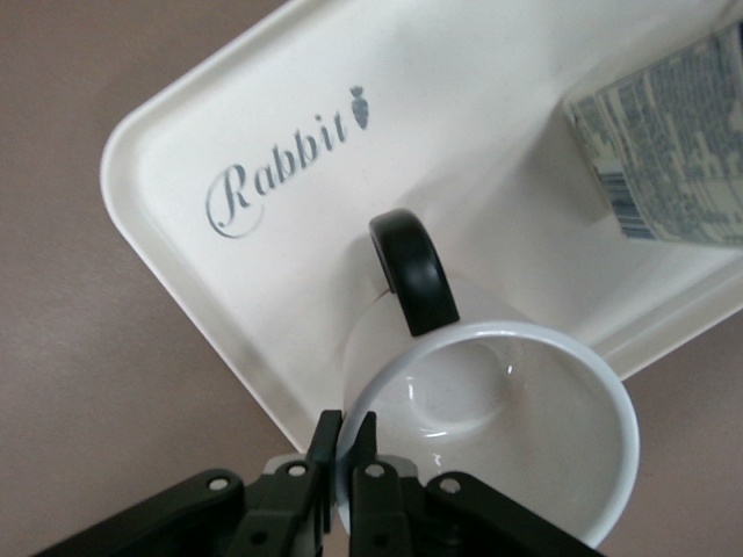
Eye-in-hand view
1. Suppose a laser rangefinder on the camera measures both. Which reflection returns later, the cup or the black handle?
the cup
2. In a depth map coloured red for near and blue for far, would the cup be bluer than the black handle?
yes
